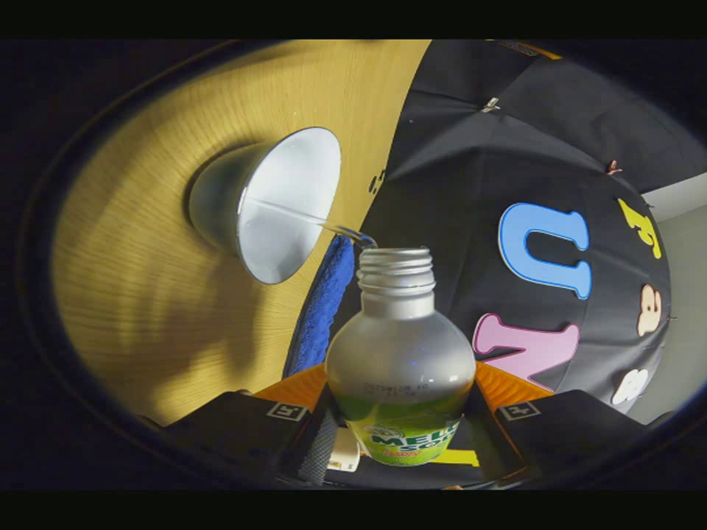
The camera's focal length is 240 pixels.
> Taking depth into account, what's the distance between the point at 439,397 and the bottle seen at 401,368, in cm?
2.1 cm
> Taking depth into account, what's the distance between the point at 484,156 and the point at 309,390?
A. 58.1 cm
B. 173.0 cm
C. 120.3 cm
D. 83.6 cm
D.
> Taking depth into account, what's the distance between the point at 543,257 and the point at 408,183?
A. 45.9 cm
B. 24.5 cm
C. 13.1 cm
A.
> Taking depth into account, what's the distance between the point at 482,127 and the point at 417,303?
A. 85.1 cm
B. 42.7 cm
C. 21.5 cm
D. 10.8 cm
A.
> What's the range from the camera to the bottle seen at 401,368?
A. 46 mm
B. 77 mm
B.
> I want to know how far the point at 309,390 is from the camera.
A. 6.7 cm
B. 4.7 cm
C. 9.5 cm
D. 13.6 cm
C.
